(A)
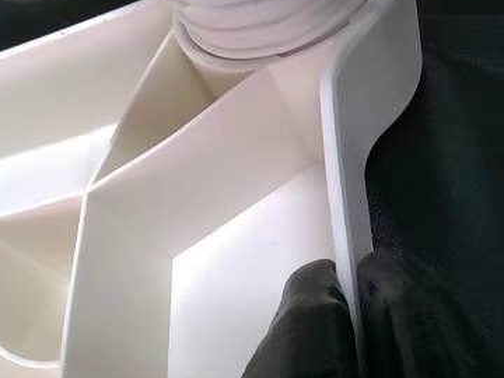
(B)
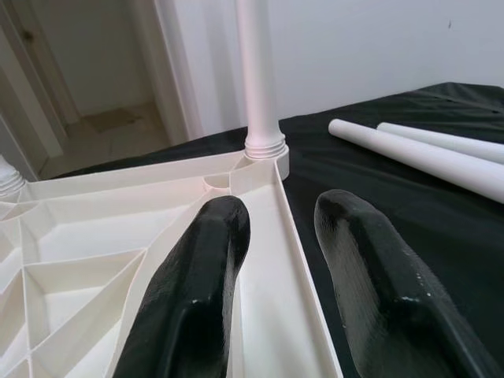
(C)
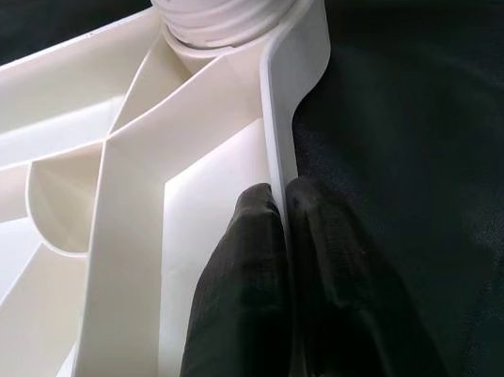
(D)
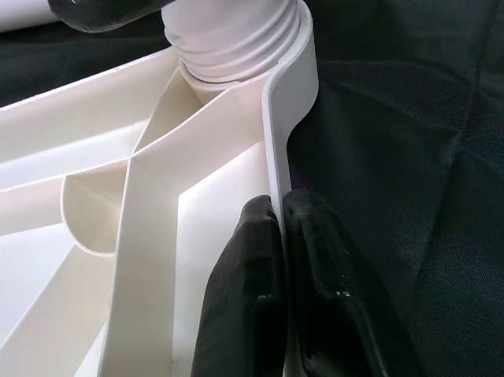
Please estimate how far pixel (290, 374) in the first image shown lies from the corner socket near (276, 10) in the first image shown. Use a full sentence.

The distance from pixel (290, 374) in the first image shown to the corner socket near (276, 10) in the first image shown is 7.9 cm.

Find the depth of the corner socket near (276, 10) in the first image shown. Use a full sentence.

In camera coordinates, the corner socket near (276, 10) in the first image shown has a depth of 11.9 cm.

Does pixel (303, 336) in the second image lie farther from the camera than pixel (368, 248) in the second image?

yes

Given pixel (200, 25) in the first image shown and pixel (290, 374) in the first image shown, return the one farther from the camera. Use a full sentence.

Between pixel (200, 25) in the first image shown and pixel (290, 374) in the first image shown, the object deeper in the scene is pixel (200, 25) in the first image shown.

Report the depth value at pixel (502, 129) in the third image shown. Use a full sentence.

Pixel (502, 129) in the third image shown lies at roughly 12.2 cm from the camera.

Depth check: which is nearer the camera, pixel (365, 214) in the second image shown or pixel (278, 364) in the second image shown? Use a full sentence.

Between pixel (278, 364) in the second image shown and pixel (365, 214) in the second image shown, the nearer to the camera turns out to be pixel (365, 214) in the second image shown.

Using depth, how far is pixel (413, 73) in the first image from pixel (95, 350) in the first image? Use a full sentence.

The actual distance between pixel (413, 73) in the first image and pixel (95, 350) in the first image is close to 9.4 cm.

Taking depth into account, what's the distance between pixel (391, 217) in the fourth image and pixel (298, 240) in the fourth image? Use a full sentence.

A string stretched from pixel (391, 217) in the fourth image to pixel (298, 240) in the fourth image would measure 6.5 cm.

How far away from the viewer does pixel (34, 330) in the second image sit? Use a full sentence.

Pixel (34, 330) in the second image has a depth from the camera of 18.4 cm.

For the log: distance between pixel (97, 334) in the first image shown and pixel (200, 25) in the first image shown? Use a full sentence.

In the real scene, pixel (97, 334) in the first image shown and pixel (200, 25) in the first image shown are separated by 7.0 cm, point to point.

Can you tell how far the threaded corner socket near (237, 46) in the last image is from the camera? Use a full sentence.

The distance from the camera to the threaded corner socket near (237, 46) in the last image is 11.7 cm.

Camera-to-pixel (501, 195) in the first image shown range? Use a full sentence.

The distance between the lens and pixel (501, 195) in the first image shown is 13.1 cm.

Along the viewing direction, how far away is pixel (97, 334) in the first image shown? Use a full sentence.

The camera's distance to pixel (97, 334) in the first image shown comes out to 12.3 cm.

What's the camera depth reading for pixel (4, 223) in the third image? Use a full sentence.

The distance between the lens and pixel (4, 223) in the third image is 18.8 cm.

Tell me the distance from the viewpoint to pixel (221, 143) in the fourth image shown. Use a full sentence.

The camera is separated from pixel (221, 143) in the fourth image shown by 14.6 cm.

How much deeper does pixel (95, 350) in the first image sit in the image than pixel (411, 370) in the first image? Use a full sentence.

Pixel (95, 350) in the first image is more remote from the camera than pixel (411, 370) in the first image by 6.0 cm.

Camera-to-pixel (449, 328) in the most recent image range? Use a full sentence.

Seen from the camera, pixel (449, 328) in the most recent image lies at a depth of 9.8 cm.

